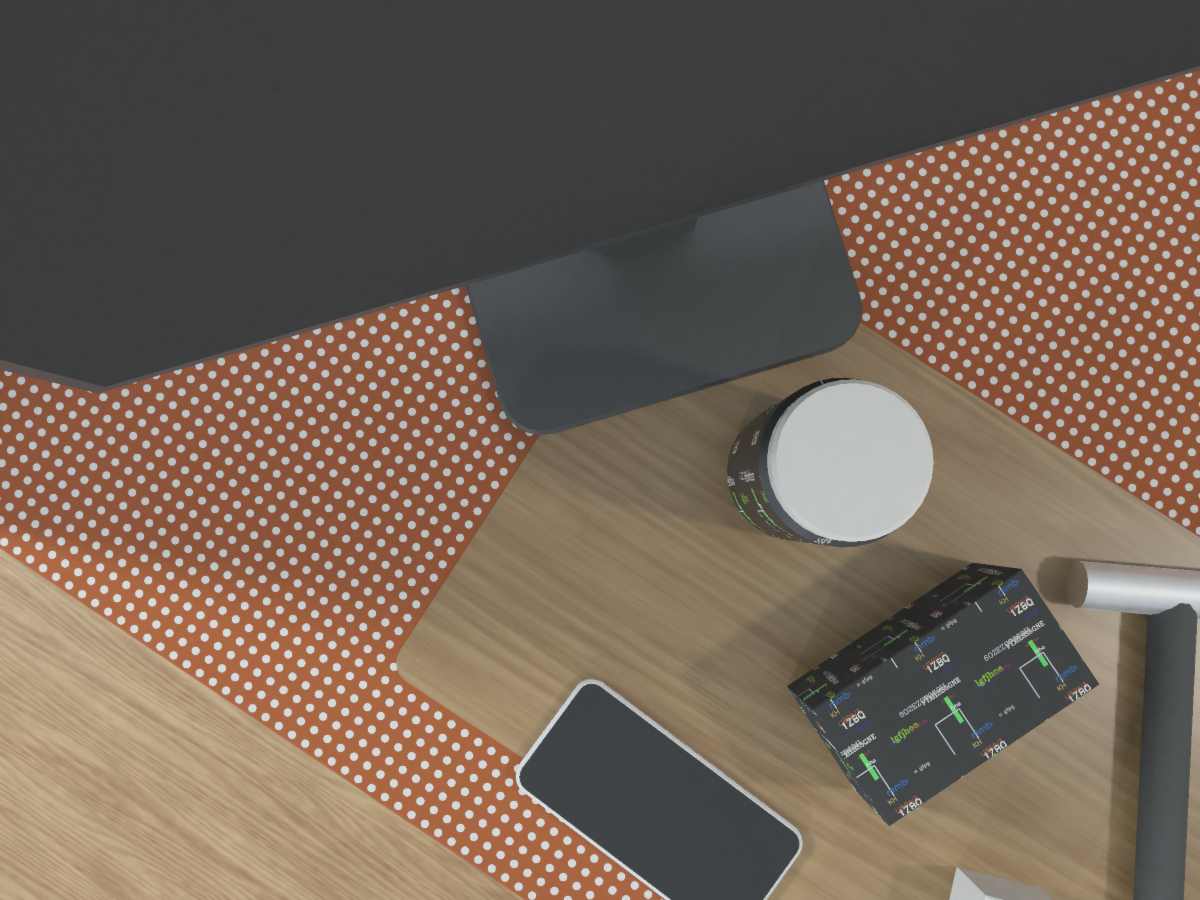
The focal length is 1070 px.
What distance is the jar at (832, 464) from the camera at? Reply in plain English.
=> In this image, the depth of the jar at (832, 464) is roughly 47.9 cm.
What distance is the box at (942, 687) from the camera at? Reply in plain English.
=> In this image, the depth of the box at (942, 687) is roughly 54.5 cm.
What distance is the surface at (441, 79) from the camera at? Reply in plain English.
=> In this image, the depth of the surface at (441, 79) is roughly 30.9 cm.
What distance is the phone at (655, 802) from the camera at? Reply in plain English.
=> In this image, the depth of the phone at (655, 802) is roughly 60.7 cm.
